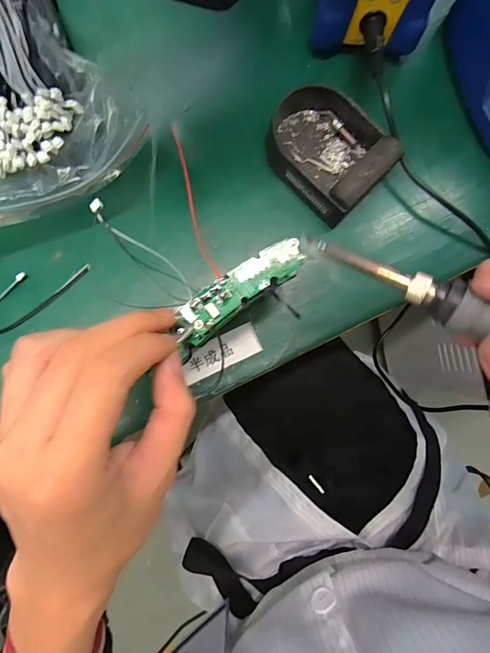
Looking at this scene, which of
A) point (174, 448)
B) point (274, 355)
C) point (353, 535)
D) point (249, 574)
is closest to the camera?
point (174, 448)

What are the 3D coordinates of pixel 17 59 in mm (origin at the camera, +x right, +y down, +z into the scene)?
(-168, -197, 273)

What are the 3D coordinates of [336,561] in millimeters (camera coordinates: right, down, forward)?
(85, 218, 343)

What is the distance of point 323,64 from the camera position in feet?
1.09

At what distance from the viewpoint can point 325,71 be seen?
12.95 inches

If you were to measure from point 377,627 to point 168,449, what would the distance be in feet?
0.69

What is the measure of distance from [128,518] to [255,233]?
9.13 inches

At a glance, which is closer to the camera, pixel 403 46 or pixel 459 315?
pixel 459 315

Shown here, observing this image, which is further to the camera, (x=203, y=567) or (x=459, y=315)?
(x=203, y=567)

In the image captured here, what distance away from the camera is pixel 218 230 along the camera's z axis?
1.027 feet

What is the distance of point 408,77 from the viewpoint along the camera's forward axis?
37.5 centimetres

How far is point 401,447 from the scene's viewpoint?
0.41 metres

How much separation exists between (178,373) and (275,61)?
1.002 ft

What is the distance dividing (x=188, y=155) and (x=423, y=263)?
23.8cm

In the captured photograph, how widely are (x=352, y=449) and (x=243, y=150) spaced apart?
0.32 meters

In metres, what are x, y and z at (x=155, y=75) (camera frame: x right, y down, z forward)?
(-0.078, -0.217, 0.320)

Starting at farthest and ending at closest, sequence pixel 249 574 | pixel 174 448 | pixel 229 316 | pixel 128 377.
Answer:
pixel 249 574
pixel 229 316
pixel 174 448
pixel 128 377

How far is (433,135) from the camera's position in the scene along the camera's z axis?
1.233 feet

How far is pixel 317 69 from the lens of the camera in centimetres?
32.9

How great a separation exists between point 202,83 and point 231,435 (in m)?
0.39

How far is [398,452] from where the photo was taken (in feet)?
1.32

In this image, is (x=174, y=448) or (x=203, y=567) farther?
(x=203, y=567)

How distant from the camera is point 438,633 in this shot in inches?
9.14
